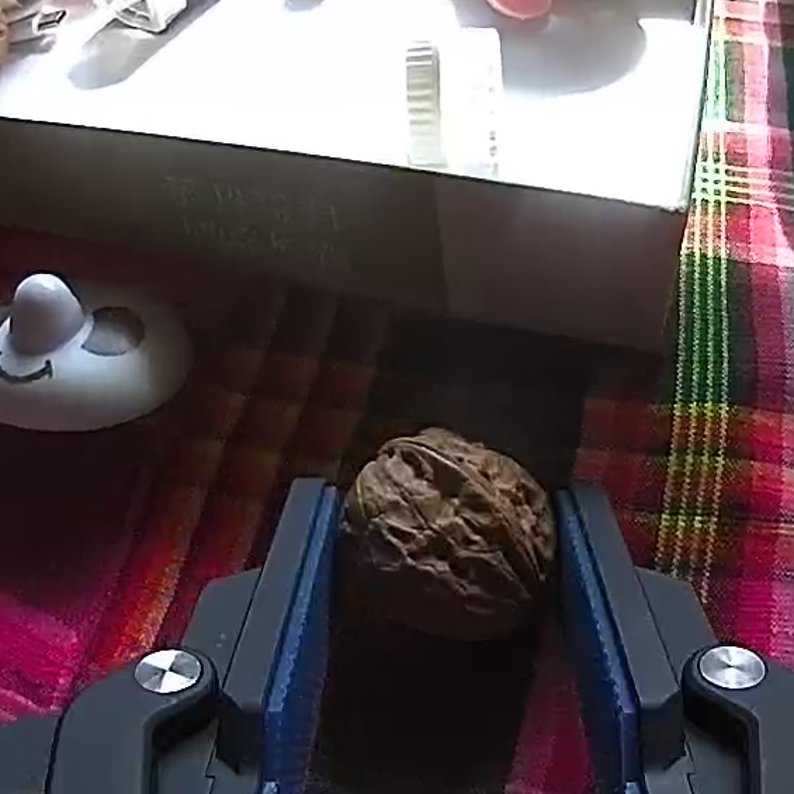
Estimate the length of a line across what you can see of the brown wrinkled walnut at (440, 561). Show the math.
Real span ≈ 2.6 cm
Endpoints: (416, 630), (482, 446)
Span in the image = √((482 − 416)² + (630 − 446)²) = 195 px
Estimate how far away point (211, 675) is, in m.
0.08
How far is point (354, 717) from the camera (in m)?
0.11
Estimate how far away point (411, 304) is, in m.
0.15
